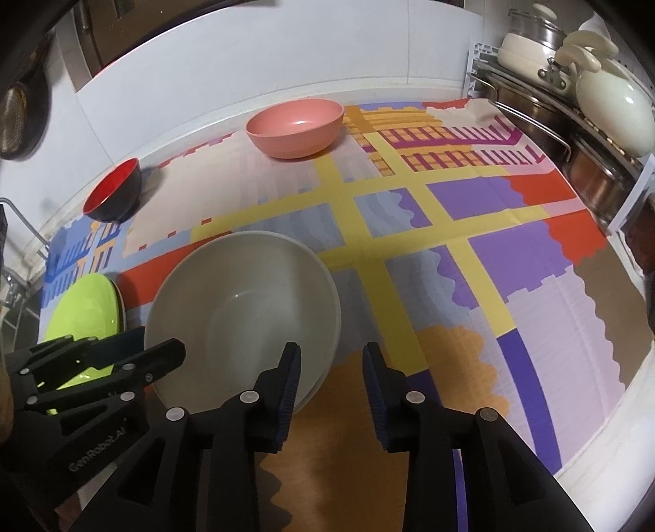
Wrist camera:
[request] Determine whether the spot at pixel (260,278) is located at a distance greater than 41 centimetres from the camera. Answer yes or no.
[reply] no
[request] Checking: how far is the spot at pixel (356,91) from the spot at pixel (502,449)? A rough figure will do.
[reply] 48 centimetres
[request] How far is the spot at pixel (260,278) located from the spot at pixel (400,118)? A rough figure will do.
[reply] 35 centimetres
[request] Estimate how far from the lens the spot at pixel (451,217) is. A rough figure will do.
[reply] 22 centimetres
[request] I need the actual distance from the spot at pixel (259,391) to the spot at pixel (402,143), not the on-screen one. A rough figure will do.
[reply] 34 centimetres
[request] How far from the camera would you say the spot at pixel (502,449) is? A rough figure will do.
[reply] 5 centimetres
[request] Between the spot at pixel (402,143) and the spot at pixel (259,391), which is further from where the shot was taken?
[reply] the spot at pixel (402,143)
